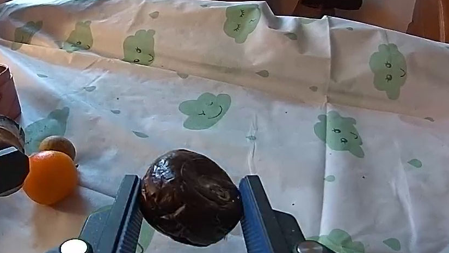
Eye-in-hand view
- Please check if the dark wrinkled fruit at 191,204's width goes beyond 0.055 meters.
- no
- Farther one, the small brownish fruit at 57,146 or the dark wrinkled fruit at 191,204?
- the small brownish fruit
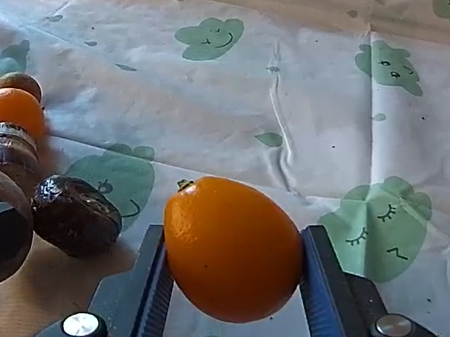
- Please check if the bright orange fruit's width goes beyond 0.02 meters.
- yes
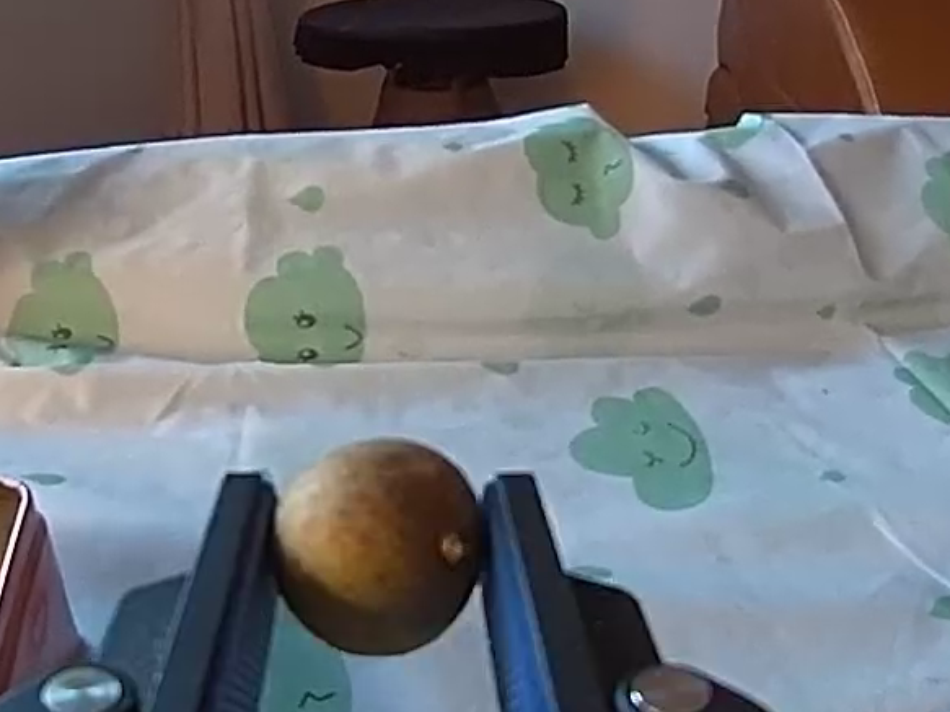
- Please check if the small brownish-green round fruit's width goes beyond 0.01 meters.
- yes
